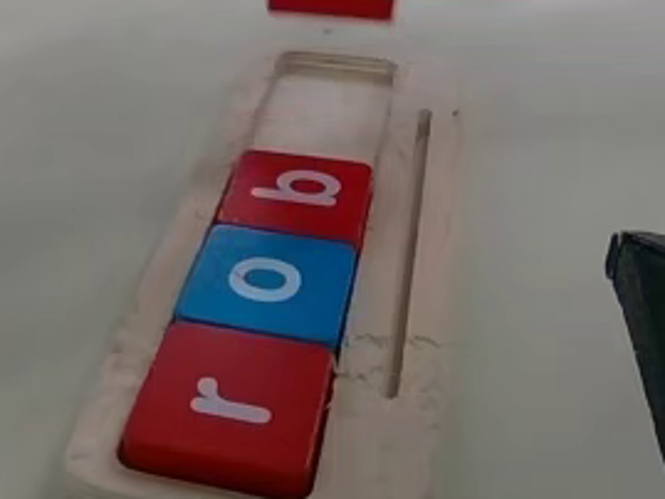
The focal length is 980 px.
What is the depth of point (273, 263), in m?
0.22
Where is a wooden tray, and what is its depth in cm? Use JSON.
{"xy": [339, 107], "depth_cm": 29.5}
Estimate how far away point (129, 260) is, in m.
0.25
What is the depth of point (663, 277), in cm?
9.1
